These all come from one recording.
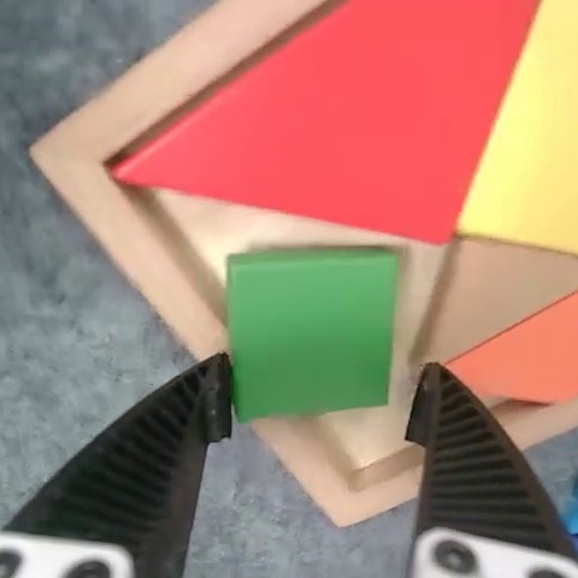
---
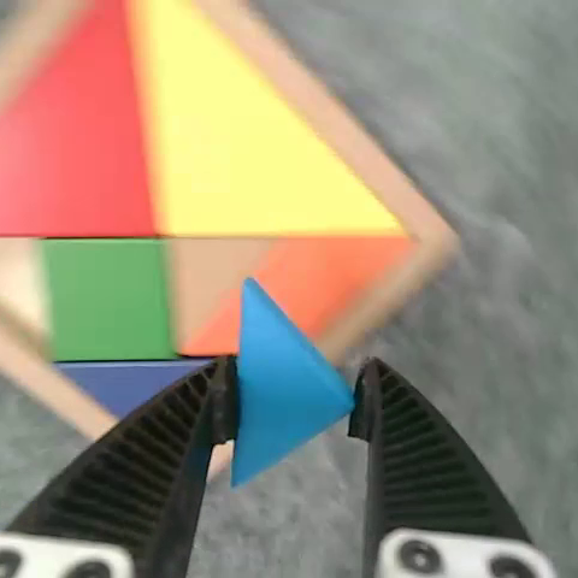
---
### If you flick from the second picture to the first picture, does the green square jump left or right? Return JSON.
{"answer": "right"}

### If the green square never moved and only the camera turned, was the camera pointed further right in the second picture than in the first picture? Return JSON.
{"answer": "yes"}

